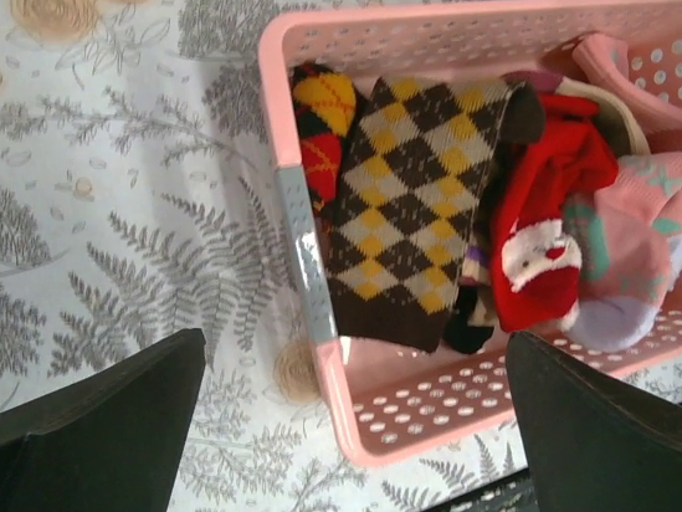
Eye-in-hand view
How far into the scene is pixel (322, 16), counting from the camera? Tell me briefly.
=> 23.9 cm from the camera.
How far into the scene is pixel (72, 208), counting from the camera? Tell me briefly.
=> 28.5 cm from the camera.
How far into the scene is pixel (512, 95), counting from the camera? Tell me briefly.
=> 25.1 cm from the camera.
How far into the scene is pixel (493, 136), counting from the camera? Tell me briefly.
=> 25.5 cm from the camera.
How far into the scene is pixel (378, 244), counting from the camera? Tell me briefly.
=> 29.6 cm from the camera.
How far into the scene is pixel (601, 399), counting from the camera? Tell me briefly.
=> 9.1 cm from the camera.
